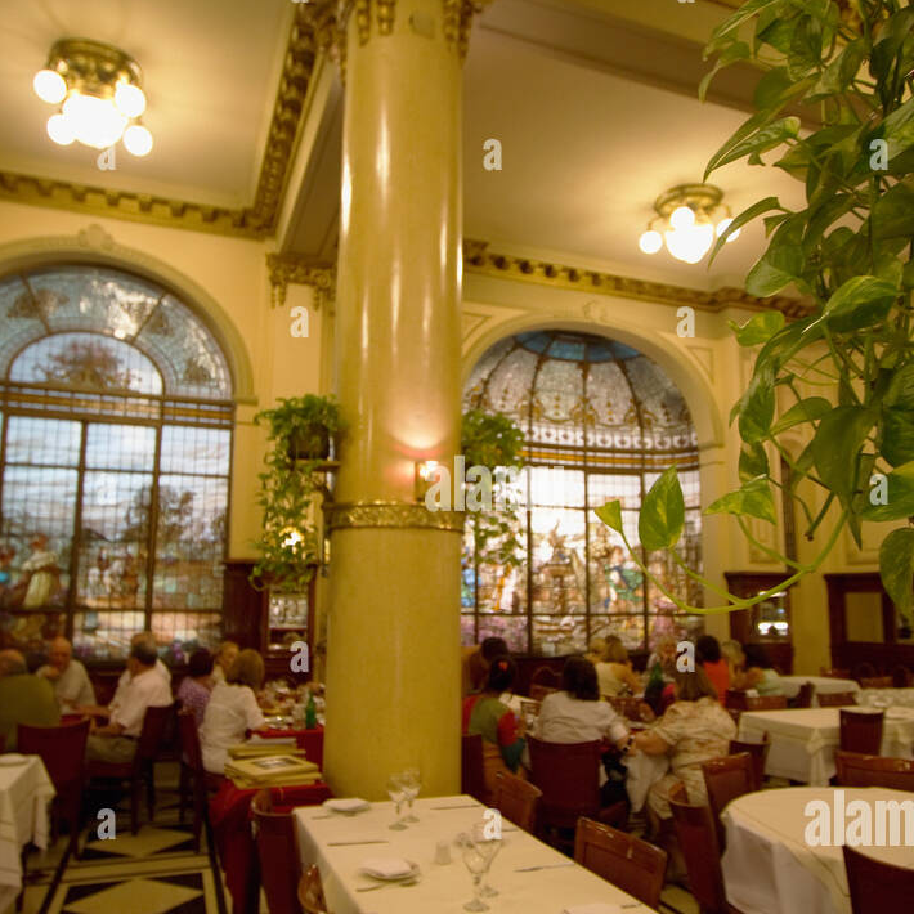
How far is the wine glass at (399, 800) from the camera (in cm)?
315.4
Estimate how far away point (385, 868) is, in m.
2.465
